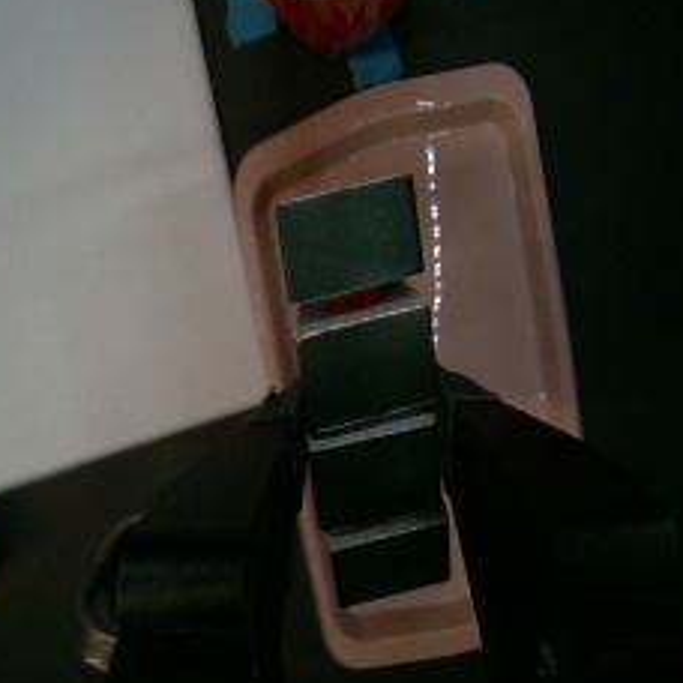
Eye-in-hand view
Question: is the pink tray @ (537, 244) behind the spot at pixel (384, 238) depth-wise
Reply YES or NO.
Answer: YES.

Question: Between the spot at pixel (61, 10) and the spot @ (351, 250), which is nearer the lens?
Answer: The spot @ (351, 250).

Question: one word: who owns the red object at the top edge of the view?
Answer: Unknown

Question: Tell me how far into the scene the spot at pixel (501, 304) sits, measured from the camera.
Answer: 26.0 cm.

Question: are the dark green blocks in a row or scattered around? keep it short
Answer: in a row

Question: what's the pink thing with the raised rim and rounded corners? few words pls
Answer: a shallow tray

